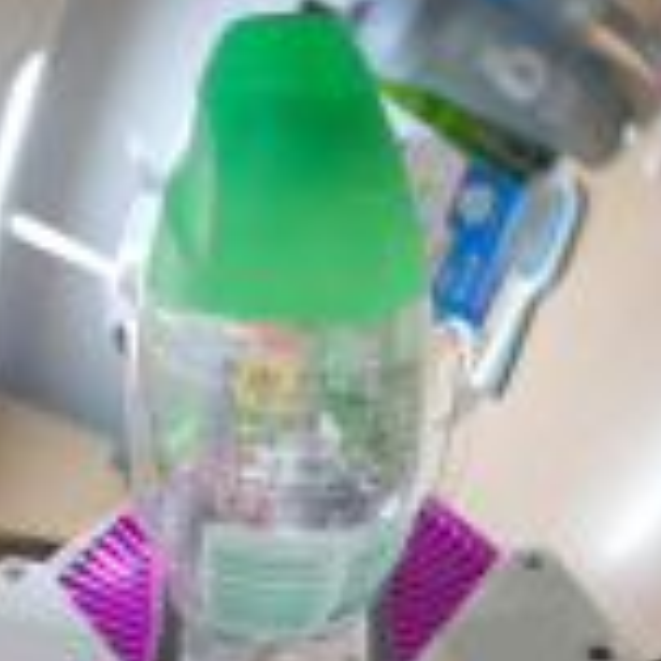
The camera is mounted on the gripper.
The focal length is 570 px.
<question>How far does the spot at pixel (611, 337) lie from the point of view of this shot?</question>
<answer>It's about 33.3 centimetres away.</answer>
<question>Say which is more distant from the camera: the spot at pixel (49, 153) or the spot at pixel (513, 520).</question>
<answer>That's the spot at pixel (49, 153).</answer>
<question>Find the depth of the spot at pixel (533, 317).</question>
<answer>Roughly 41.8 centimetres from the viewpoint.</answer>
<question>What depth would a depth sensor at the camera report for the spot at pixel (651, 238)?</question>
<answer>32.1 centimetres or so.</answer>
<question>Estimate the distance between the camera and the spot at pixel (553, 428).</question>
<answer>Roughly 35.7 centimetres.</answer>
